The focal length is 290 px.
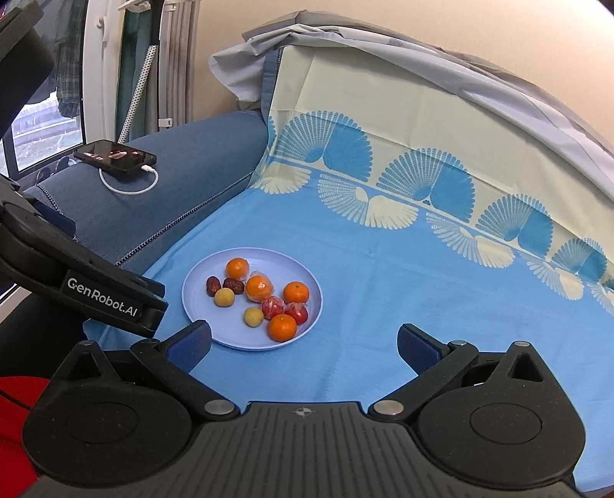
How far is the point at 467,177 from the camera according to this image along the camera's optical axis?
0.66 metres

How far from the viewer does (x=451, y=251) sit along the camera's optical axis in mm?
610

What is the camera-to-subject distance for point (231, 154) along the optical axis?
60.2 cm

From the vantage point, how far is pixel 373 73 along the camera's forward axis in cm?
62.8

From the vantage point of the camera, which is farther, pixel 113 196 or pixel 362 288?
pixel 362 288

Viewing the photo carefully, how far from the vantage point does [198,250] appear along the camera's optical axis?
474 millimetres

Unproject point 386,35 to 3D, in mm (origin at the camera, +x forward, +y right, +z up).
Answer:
(590, 222, 610)

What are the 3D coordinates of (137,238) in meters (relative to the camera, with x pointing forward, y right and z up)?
(0.388, -0.257, 0.029)

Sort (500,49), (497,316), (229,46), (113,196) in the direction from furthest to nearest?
(229,46), (500,49), (497,316), (113,196)

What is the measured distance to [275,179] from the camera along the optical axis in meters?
0.77

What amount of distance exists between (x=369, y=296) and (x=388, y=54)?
1.974ft

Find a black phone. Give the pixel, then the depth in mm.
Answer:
(115, 154), 371 mm

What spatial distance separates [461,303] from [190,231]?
513 millimetres

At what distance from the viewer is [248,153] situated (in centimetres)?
67.4

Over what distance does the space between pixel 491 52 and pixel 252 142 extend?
0.79m

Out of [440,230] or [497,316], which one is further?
[440,230]

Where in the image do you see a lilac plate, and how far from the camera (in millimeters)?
[230,337], 353 millimeters

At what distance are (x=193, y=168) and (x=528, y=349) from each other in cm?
54.3

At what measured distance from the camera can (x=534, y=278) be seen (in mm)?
568
